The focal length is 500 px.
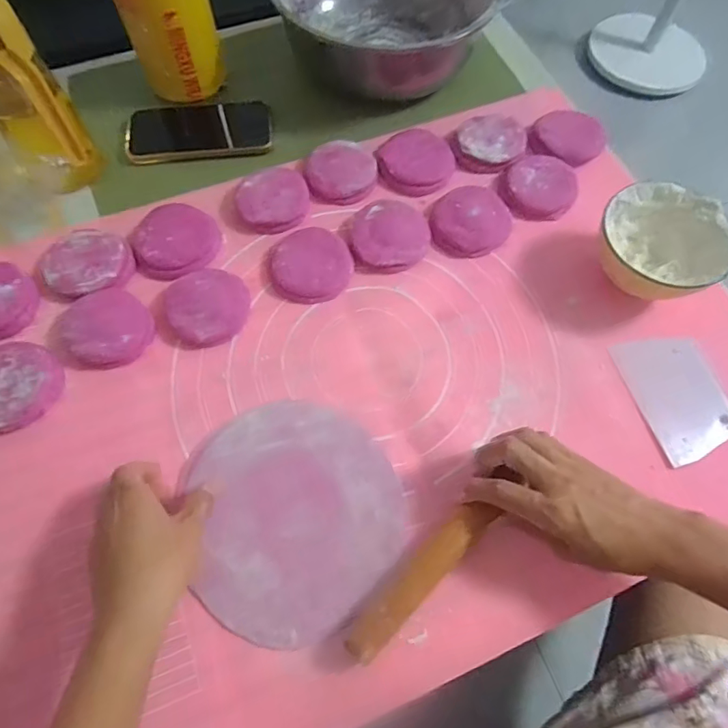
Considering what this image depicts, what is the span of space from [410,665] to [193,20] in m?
0.638

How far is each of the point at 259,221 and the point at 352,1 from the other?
0.372 m

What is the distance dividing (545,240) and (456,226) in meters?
0.090

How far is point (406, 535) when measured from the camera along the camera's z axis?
0.394 meters

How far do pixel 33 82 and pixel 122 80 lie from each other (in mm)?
156

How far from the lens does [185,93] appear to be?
57.7 cm

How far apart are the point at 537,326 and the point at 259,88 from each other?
52.9cm

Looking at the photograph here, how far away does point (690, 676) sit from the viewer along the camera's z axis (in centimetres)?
48.4

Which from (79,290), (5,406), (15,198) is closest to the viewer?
(5,406)

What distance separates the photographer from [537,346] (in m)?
0.471

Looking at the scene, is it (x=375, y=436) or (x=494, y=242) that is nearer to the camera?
(x=375, y=436)

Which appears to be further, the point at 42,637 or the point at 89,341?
the point at 89,341

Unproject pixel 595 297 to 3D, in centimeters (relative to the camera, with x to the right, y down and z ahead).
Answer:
(22.1, -6.3, 47.9)

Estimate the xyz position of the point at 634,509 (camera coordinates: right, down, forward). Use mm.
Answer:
(182, 98, 339)

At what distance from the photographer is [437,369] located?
1.495 ft

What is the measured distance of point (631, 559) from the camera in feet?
1.073

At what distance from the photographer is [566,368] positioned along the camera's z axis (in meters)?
0.461

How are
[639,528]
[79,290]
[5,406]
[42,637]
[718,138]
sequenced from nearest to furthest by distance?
[639,528], [42,637], [5,406], [79,290], [718,138]

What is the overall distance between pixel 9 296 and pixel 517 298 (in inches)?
18.59

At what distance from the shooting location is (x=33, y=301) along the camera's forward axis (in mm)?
476

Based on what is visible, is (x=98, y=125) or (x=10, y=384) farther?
(x=98, y=125)

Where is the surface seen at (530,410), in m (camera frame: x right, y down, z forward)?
(0.146, 0.041, 0.441)

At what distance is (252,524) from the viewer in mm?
388
